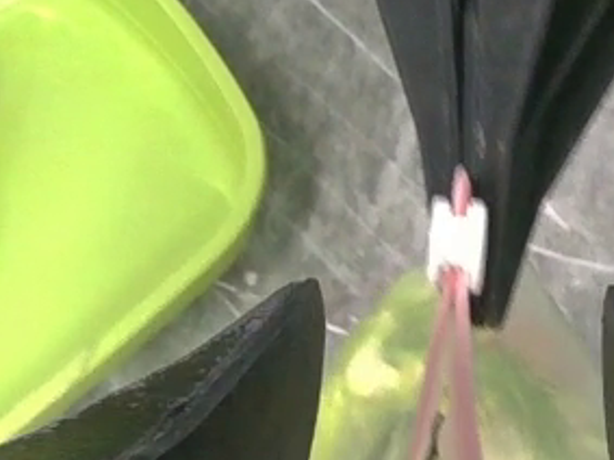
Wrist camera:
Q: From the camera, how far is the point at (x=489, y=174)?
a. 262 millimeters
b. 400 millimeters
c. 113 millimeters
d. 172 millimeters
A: d.
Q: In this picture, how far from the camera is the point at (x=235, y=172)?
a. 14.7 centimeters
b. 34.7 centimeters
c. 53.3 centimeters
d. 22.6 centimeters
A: c.
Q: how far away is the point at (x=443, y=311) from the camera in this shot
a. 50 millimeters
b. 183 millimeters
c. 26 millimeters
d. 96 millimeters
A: b.
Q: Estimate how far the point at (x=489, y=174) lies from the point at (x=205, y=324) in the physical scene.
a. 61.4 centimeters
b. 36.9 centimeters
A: b.
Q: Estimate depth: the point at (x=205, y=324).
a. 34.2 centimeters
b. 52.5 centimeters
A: b.
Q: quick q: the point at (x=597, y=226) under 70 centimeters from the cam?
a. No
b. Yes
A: b.
